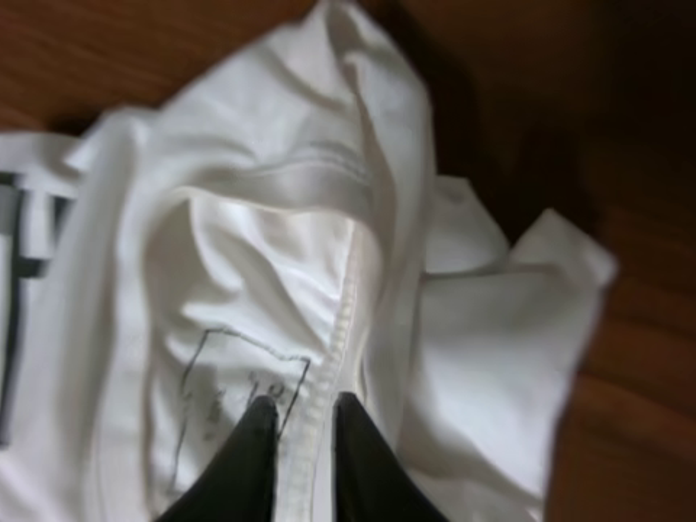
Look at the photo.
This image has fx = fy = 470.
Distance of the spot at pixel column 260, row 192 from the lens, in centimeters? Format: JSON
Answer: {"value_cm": 15.4}
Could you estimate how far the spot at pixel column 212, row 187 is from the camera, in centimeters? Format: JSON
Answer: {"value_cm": 15.9}
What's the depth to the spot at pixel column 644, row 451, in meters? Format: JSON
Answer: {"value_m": 0.201}
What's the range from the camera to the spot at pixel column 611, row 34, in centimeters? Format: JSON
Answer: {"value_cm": 19.6}
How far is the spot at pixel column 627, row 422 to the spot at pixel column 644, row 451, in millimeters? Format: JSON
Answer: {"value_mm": 13}
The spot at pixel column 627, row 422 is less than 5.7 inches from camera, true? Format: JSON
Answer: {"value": false}
